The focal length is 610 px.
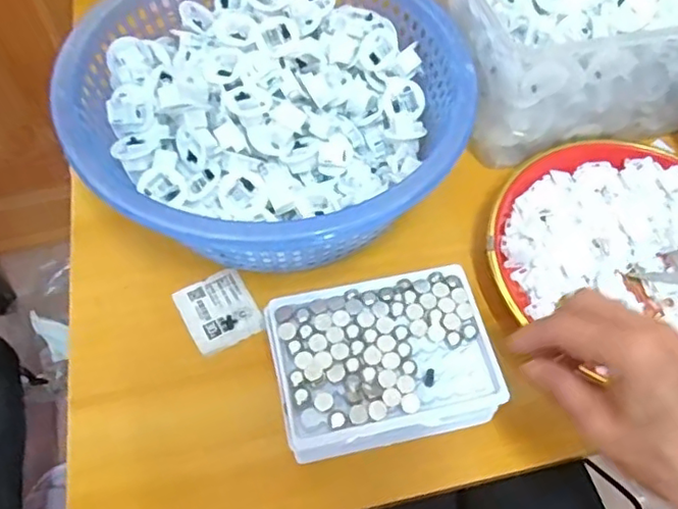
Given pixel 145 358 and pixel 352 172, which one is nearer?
pixel 145 358

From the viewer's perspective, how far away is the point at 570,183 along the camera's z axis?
49.1 centimetres

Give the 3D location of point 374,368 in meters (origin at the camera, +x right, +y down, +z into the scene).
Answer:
(0.022, 0.068, 0.366)

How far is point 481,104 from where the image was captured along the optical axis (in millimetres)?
468

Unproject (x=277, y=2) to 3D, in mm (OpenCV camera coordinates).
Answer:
(-48, -198, 492)

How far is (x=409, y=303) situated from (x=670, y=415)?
0.167 metres

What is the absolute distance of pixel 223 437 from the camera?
408 millimetres

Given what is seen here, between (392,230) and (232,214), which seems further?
(392,230)

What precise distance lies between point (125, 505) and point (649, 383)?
0.983 ft

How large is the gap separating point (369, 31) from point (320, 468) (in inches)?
12.96

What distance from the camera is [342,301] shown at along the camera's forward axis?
0.391 metres

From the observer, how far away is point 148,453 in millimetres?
388

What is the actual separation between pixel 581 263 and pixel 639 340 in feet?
0.590

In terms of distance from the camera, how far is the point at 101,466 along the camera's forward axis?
377 millimetres

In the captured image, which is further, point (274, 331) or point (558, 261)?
point (558, 261)

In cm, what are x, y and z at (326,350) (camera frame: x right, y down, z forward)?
(-0.7, 5.8, 37.0)

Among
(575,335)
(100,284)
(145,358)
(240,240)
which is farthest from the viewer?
(100,284)

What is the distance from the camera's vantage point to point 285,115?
0.465m

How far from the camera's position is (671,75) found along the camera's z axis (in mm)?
452

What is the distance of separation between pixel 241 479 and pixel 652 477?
0.247 m

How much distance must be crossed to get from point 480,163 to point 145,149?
0.882 ft

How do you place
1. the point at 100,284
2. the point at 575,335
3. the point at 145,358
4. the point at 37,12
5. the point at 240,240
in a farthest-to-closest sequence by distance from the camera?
the point at 37,12 > the point at 100,284 > the point at 145,358 > the point at 240,240 > the point at 575,335

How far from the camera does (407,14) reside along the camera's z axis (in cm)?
48.3
